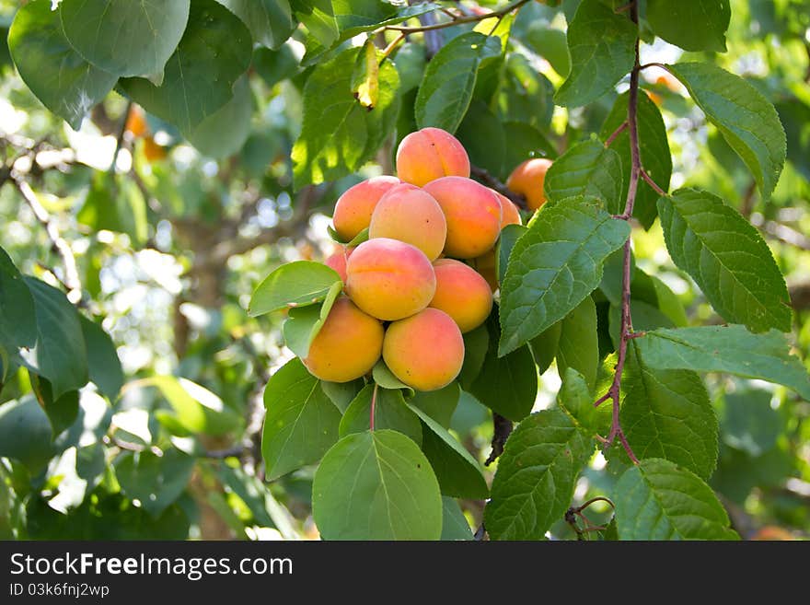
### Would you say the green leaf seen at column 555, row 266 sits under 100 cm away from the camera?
Yes

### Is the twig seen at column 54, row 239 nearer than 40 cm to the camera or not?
No

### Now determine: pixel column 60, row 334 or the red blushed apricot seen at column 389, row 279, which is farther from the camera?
Pixel column 60, row 334 is the farther one.

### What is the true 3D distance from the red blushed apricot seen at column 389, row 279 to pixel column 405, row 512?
Roughly 11.1 cm in a straight line.

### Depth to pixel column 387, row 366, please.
Pixel column 387, row 366 sits about 61.9 cm away.

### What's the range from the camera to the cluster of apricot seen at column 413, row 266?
It's roughly 60.0 cm from the lens.

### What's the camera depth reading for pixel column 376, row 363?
Somewhere near 62.1 cm.

